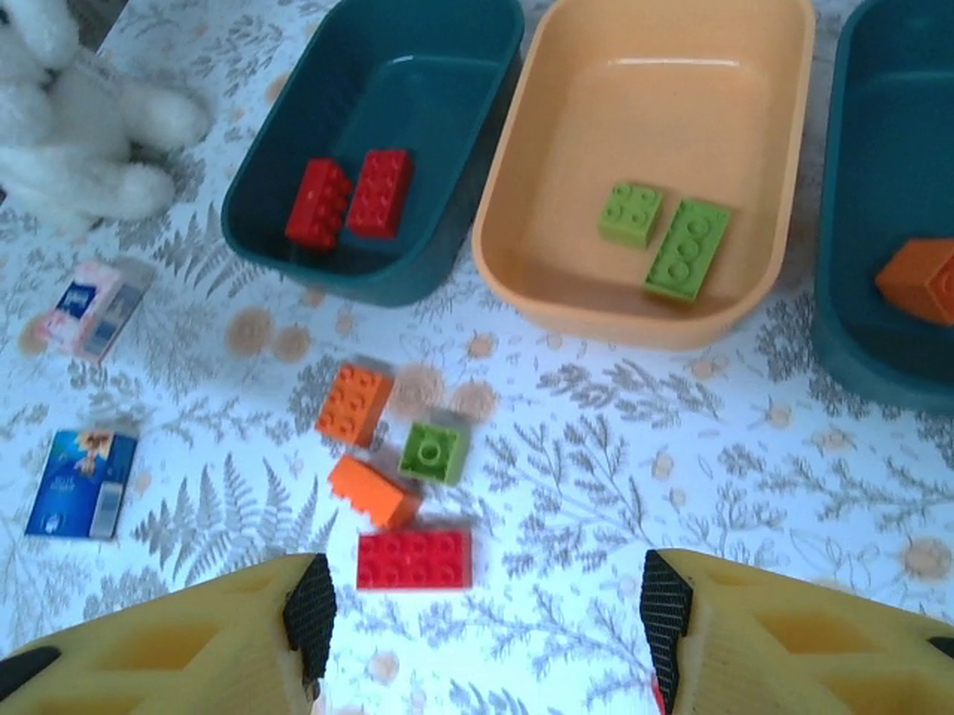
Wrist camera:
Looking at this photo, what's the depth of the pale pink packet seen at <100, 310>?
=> 45 cm
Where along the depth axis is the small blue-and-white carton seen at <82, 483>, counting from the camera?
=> 39 cm
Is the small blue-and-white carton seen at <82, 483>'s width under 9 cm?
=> yes
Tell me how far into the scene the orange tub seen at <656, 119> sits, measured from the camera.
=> 40 cm
